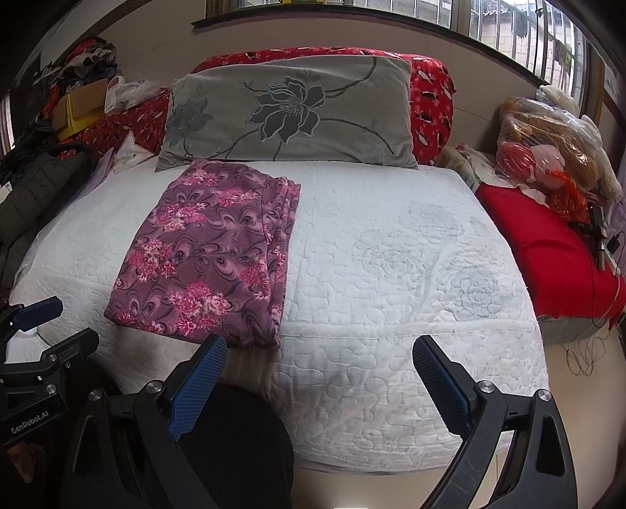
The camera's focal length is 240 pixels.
The point at (288, 86) farther than the point at (333, 243) by?
10.5 centimetres
Looking at this photo, is the point at (274, 191) or the point at (205, 320) farther from where the picture was taken?
the point at (274, 191)
The point at (235, 189) closer than the point at (213, 453)?
no
Compute the depth of the point at (358, 259) in camera coordinates.
29.2 centimetres
What's the spatial distance between the point at (274, 191) and the point at (288, 86)?
30.1 centimetres
Judging from the image, how far is the point at (235, 189) from the point at (213, 453)?
31.9 centimetres
